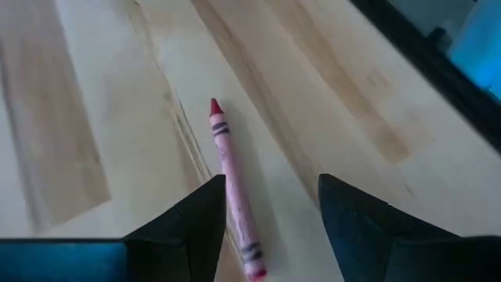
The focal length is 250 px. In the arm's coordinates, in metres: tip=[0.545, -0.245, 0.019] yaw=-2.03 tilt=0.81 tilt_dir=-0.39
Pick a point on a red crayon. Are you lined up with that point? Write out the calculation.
Red crayon: pixel (233, 188)
Going straight down, the gripper lands at: (275, 197)
Error right in the picture ≈ -0.020 m
Error up in the picture ≈ 0.004 m
Picture right, in the arm's axes = (cos(yaw), sin(yaw)) = (cos(-2.03), sin(-2.03)) = (-0.443, -0.896)
Picture up, in the arm's axes = (-sin(yaw), cos(yaw)) = (0.896, -0.443)
Move = error right · picture right + error up · picture up = -0.020 · (-0.443, -0.896) + 0.004 · (0.896, -0.443) = (0.012, 0.016) m
New position = tip + move = (0.545, -0.245) + (0.012, 0.016) = (0.557, -0.229) m
Length of the move = √(0.012² + 0.016²) = 0.02000 m
Lined up (within 0.02 m)? 0.02000 ≥ 0.02, so no
